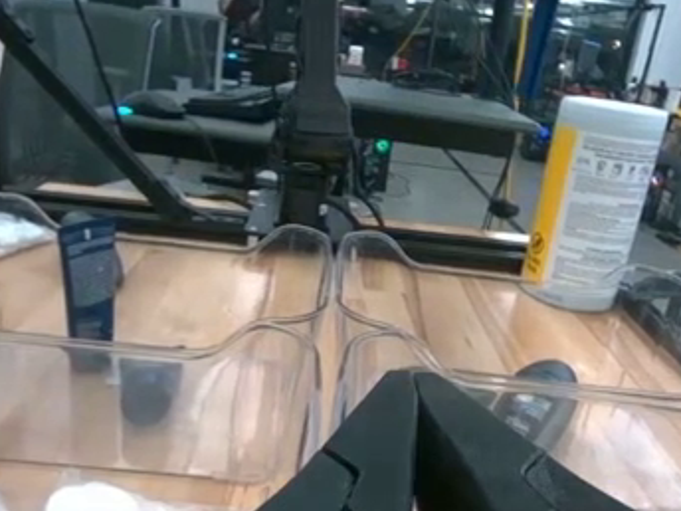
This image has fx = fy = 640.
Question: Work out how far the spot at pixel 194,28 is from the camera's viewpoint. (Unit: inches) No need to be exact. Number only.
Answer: 84

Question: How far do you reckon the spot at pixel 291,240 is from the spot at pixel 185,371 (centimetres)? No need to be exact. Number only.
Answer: 43

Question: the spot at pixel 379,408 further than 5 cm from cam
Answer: yes

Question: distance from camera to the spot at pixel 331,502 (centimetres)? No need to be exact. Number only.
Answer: 6

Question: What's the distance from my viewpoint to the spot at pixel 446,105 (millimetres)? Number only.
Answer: 1201

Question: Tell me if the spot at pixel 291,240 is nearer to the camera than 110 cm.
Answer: yes

